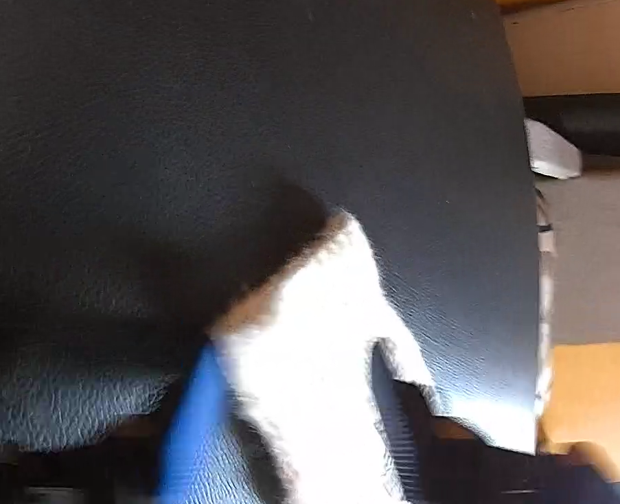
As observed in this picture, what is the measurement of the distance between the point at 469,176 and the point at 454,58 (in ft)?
0.257

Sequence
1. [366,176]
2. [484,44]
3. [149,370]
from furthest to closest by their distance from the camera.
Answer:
1. [484,44]
2. [366,176]
3. [149,370]

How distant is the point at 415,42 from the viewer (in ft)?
0.658

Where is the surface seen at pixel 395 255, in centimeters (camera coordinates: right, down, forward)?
(3.6, 0.1, 17.5)

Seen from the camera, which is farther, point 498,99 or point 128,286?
point 498,99

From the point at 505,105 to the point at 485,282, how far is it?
0.541ft

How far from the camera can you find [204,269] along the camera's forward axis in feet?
0.359

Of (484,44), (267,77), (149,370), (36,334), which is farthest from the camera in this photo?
(484,44)

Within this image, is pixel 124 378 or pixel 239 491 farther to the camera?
pixel 239 491

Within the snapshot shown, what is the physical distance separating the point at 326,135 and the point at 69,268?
0.098 metres

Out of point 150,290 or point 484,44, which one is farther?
point 484,44

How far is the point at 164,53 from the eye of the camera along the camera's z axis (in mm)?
100

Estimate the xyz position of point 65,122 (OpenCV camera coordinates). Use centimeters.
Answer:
(-5.5, -2.9, 8.0)

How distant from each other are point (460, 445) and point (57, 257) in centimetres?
9.1

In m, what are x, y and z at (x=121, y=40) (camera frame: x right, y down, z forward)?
(-0.048, -0.054, 0.091)

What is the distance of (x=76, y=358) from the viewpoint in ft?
0.272

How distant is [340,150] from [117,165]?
0.085 meters

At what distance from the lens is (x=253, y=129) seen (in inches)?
4.79

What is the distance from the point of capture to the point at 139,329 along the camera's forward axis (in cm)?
9.5

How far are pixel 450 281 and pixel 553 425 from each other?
901mm

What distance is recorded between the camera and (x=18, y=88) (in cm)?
7.3

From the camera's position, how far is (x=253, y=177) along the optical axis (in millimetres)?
121

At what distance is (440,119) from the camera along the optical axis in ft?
0.707
